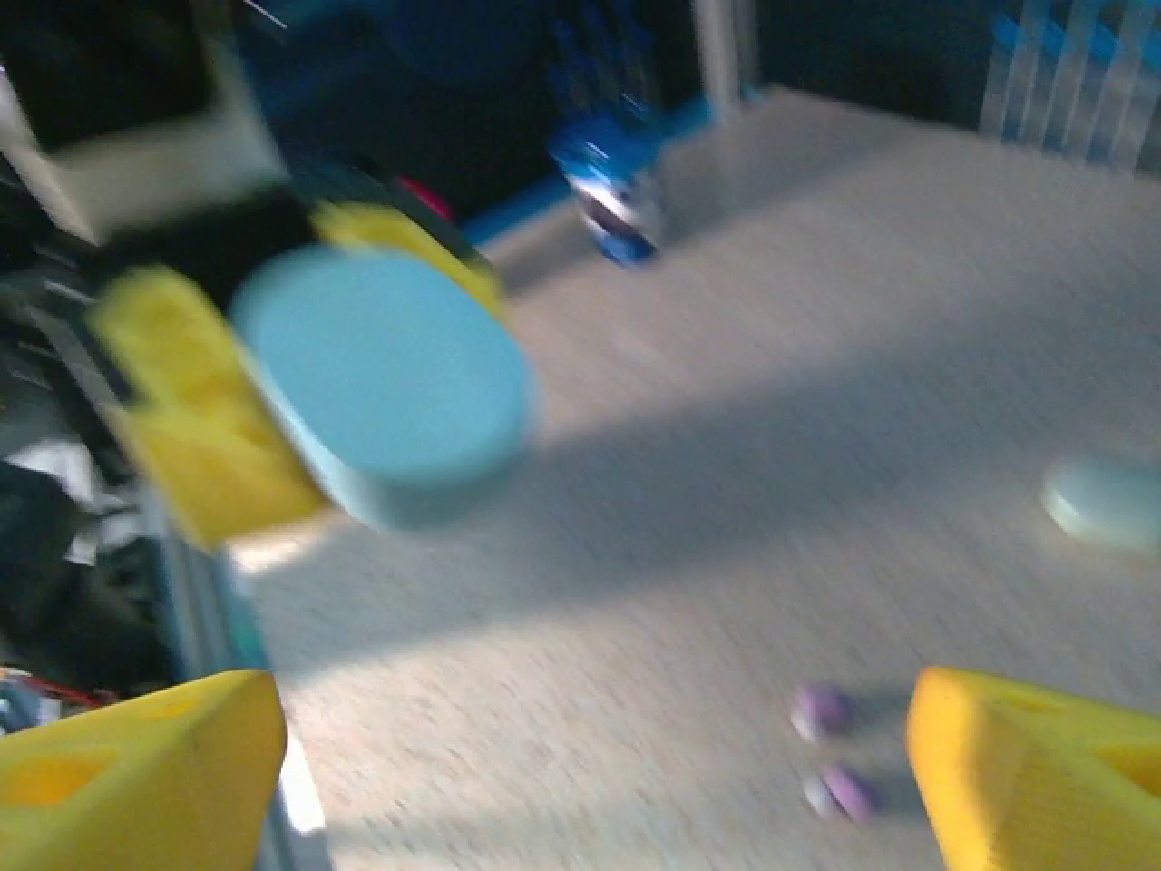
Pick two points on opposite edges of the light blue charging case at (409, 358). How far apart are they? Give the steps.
True span ≈ 4.1 cm
Endpoints: (289, 436), (483, 311)
Span in the image = √((483 - 289)² + (436 - 311)²) = 231 px
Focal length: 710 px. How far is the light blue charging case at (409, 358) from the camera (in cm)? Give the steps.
Depth = focal length · true span / span in the image = 710 · 4.1 / 231 = 12.6 cm
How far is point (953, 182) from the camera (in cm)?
58.5
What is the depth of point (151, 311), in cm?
14.3
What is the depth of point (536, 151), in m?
0.767
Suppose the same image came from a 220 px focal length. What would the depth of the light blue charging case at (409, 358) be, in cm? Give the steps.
Depth = focal length · true span / span in the image = 220 · 4.1 / 231 = 3.9 cm
